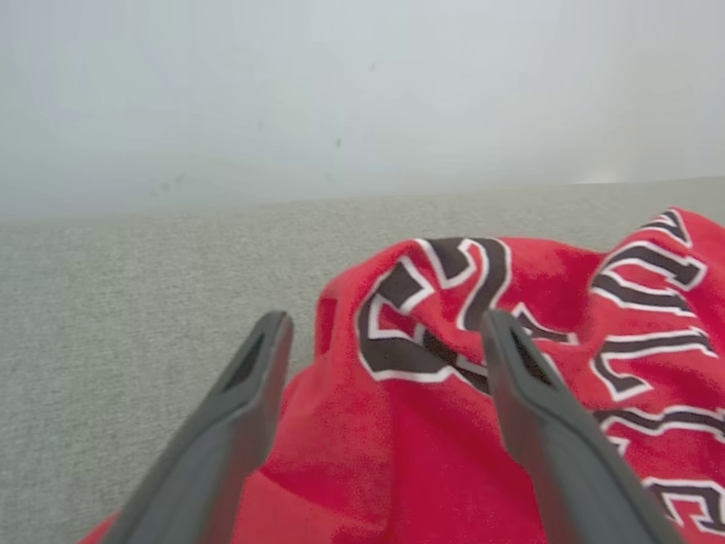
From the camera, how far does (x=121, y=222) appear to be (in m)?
0.27

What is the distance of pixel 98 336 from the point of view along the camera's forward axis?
0.673 feet

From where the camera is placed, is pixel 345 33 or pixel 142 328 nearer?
pixel 142 328

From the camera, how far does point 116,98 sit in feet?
1.46

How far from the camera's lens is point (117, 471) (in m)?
0.16

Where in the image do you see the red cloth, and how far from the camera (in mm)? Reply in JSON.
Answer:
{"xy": [628, 374], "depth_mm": 153}

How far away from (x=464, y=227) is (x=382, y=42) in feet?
0.92

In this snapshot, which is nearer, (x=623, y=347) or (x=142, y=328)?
(x=623, y=347)

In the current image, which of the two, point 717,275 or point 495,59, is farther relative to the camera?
point 495,59

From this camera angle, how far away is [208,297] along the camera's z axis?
0.755 feet

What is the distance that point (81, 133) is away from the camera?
45.6cm

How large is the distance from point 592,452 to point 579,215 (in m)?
0.31

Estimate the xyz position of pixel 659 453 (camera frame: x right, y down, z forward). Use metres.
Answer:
(0.096, 0.059, 0.153)

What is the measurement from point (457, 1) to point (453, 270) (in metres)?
0.43

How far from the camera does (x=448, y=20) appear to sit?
49.1 centimetres

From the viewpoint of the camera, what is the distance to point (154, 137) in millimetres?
483

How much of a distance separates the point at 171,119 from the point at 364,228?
0.29 meters

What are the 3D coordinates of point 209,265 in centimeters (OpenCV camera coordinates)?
(-7.8, -0.4, 24.8)
